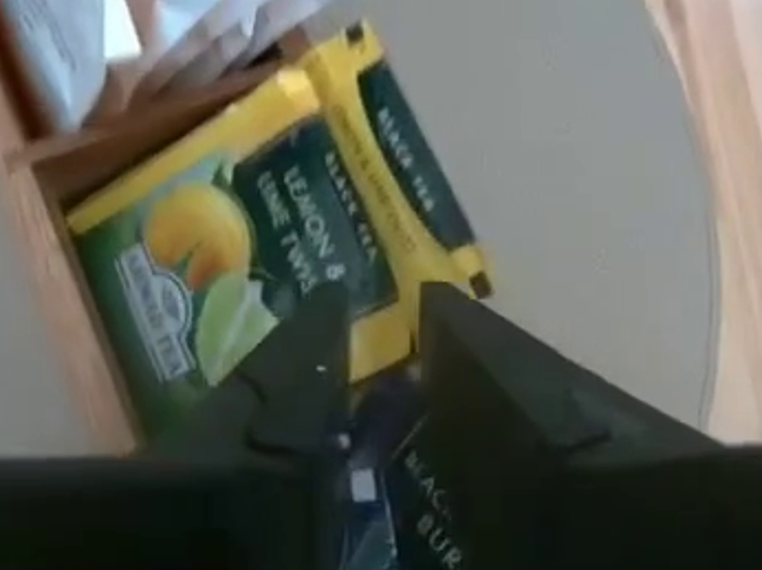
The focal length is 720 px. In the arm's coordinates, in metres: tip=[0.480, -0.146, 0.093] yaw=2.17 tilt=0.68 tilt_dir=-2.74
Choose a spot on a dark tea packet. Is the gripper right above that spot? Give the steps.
Dark tea packet: pixel (382, 476)
Where the gripper would land: (306, 358)
Gap right in the image ~ 0.005 m
Gap up in the image ~ -0.026 m
Image right, in the arm's axes = (cos(yaw), sin(yaw)) = (cos(2.17), sin(2.17)) = (-0.564, 0.826)
Image up, in the arm's axes = (-sin(yaw), cos(yaw)) = (-0.826, -0.564)
Move = gap right * image right + gap up * image up = 0.005 * (-0.564, 0.826) + (-0.026) * (-0.826, -0.564) = (0.019, 0.019) m
Target = tip + move = (0.480, -0.146) + (0.019, 0.019) = (0.499, -0.127) m
Distance to move = sqrt(0.019**2 + 0.019**2) = 0.027 m
Lined up (within 0.02 m)? 0.027 >= 0.02, so no
